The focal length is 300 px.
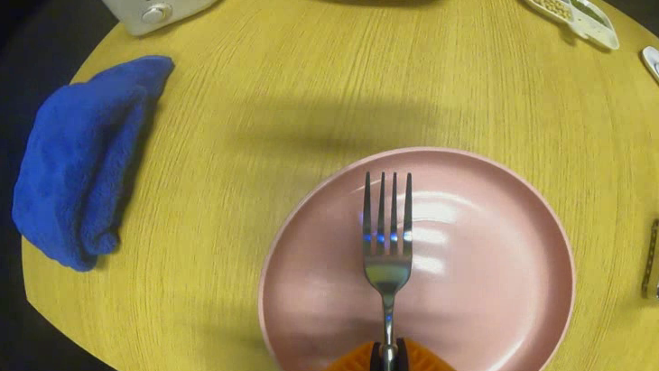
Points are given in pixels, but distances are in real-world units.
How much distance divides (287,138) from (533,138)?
19.2cm

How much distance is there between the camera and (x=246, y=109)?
224 millimetres

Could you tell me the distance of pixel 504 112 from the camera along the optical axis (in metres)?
0.205

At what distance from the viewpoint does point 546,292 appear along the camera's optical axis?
0.150m

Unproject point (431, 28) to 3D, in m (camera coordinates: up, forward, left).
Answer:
(0.177, 0.234, -0.084)

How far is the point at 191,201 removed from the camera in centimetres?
21.0

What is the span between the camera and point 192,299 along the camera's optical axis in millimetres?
192

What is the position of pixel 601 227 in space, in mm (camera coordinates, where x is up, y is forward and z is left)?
(-31, 173, -231)

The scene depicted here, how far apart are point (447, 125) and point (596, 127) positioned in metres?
0.164

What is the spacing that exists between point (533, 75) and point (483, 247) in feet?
0.650

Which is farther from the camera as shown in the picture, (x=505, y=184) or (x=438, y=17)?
(x=438, y=17)

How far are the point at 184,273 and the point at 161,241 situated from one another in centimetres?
3.6

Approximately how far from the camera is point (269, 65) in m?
0.234

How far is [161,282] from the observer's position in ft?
0.650

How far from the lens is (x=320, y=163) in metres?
0.206

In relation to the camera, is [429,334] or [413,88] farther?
[413,88]

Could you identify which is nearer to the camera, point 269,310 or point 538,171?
point 269,310
